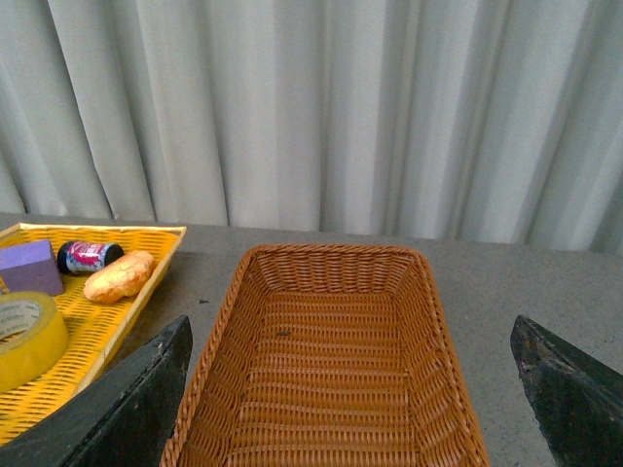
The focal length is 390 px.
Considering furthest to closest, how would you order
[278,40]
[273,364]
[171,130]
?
[171,130]
[278,40]
[273,364]

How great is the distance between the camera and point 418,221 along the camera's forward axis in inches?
27.37

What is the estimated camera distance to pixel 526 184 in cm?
61.8

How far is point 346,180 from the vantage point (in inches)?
26.23

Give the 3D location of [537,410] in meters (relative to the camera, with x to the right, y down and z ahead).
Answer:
(0.051, 0.039, 0.088)

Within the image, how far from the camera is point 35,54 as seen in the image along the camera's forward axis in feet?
1.901

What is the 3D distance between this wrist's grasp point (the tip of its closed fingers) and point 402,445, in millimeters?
304

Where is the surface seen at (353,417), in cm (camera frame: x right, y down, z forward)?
(4.0, 17.2, 37.0)

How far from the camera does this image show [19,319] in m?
0.461

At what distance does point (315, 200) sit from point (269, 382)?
362 mm

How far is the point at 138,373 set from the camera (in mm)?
78

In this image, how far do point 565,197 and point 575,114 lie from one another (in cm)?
13.4

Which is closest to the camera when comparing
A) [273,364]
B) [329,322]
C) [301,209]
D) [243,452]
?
[243,452]

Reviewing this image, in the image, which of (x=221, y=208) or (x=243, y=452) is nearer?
(x=243, y=452)

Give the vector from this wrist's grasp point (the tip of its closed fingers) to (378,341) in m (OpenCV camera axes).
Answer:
(0.070, 0.099, 0.354)

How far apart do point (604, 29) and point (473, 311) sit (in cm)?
42.5

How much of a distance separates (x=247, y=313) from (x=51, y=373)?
0.223 meters

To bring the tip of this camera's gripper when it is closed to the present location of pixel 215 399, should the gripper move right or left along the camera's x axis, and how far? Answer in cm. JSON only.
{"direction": "left", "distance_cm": 9.6}

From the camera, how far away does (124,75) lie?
616 millimetres

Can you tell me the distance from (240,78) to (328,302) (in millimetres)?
361

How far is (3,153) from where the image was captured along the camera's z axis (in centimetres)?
69.7

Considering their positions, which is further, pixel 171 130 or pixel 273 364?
pixel 171 130

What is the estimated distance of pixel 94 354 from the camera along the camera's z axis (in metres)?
0.445

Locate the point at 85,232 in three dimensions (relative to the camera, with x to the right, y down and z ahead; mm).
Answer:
(-353, -10, 598)

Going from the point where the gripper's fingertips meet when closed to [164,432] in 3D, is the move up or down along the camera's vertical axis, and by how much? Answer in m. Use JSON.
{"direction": "down", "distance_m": 0.022}

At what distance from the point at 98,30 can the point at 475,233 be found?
2.264 ft

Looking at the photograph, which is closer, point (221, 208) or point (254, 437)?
point (254, 437)
